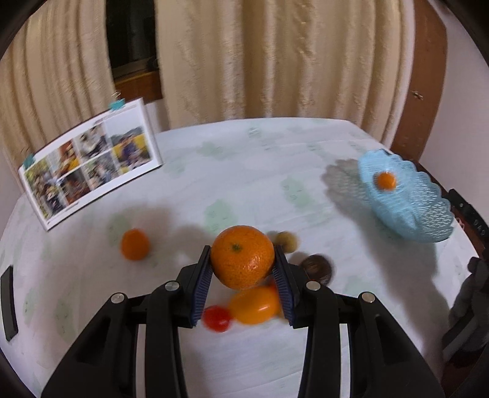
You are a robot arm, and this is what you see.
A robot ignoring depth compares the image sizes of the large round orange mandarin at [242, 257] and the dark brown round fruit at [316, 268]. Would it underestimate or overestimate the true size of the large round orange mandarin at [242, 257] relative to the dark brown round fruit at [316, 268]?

Overestimate.

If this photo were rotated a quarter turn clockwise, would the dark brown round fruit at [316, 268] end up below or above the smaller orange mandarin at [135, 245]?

Below.

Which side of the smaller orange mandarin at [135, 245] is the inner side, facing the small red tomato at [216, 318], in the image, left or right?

Right.

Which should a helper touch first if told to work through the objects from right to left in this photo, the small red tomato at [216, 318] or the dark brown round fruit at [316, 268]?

The dark brown round fruit.

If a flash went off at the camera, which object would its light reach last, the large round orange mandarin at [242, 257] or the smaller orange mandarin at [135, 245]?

The smaller orange mandarin.

